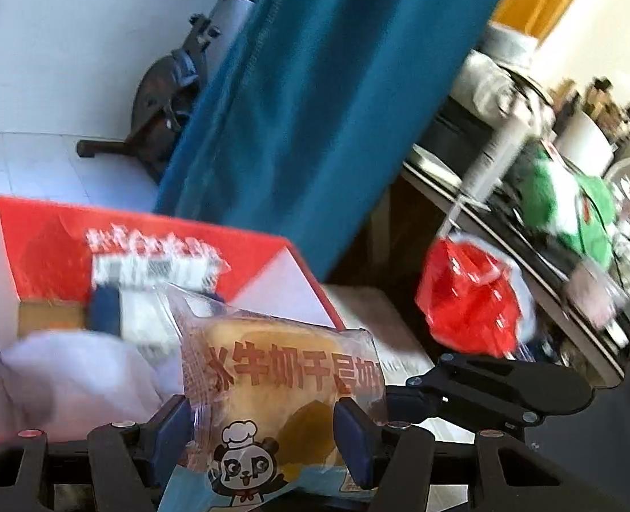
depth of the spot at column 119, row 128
189.4 centimeters, roughly.

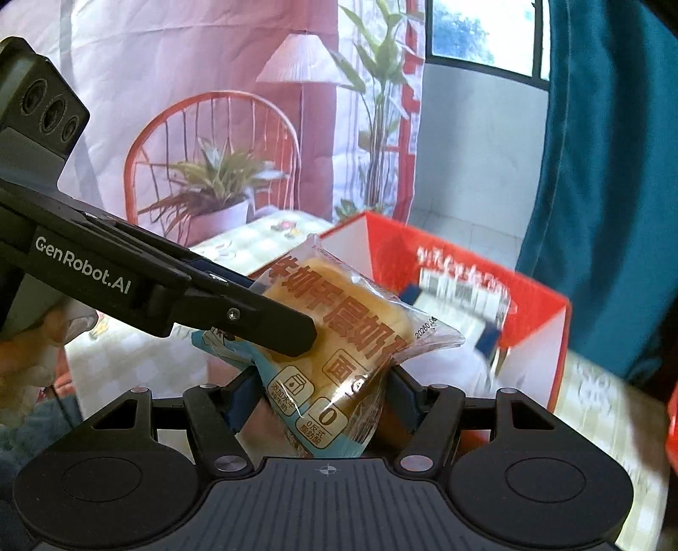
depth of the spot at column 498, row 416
6.9 centimeters, roughly.

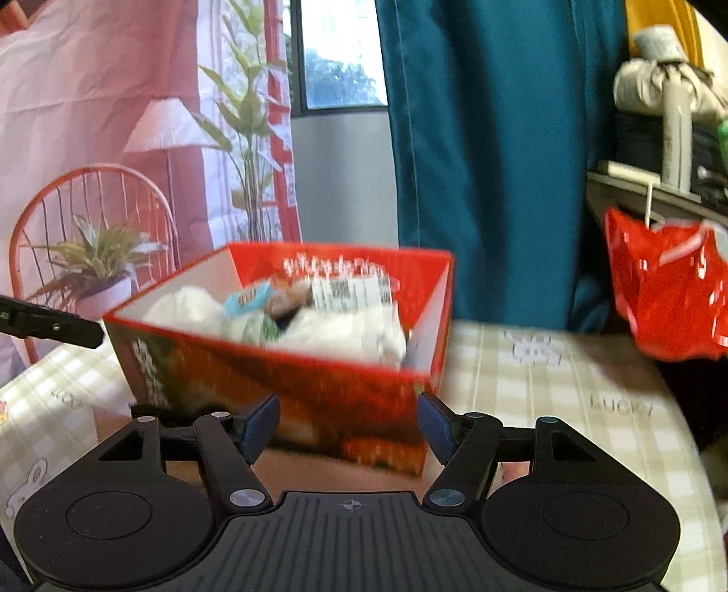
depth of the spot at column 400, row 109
41.2 centimeters, roughly.

